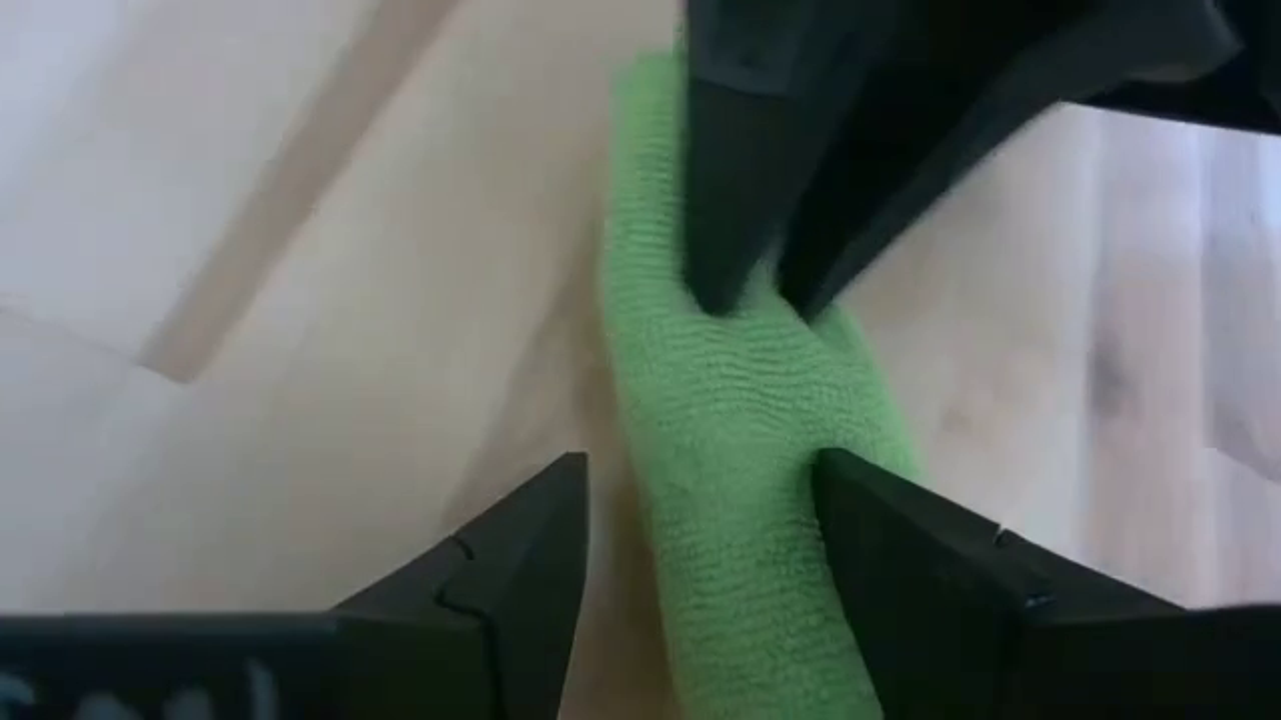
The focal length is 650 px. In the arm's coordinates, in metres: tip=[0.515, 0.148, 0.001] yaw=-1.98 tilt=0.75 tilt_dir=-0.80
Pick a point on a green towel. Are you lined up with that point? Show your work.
Green towel: at (751, 481)
Spot straight below the gripper: (705, 473)
Error right in the image: about 0.005 m
Error up in the image: about -0.002 m
Image right, in the arm's axes = (cos(yaw), sin(yaw)) = (cos(-1.98), sin(-1.98)) = (-0.398, -0.917)
Image up, in the arm's axes = (-sin(yaw), cos(yaw)) = (0.917, -0.398)
Move = error right * image right + error up * image up = 0.005 * (-0.398, -0.917) + (-0.002) * (0.917, -0.398) = (-0.004, -0.004) m
Goal = tip + move = (0.515, 0.148) + (-0.004, -0.004) = (0.511, 0.144) m
Length of the move = sqrt((-0.004)^2 + (-0.004)^2) = 0.006 m
Lined up (within 0.02 m)? 0.006 < 0.02, so yes
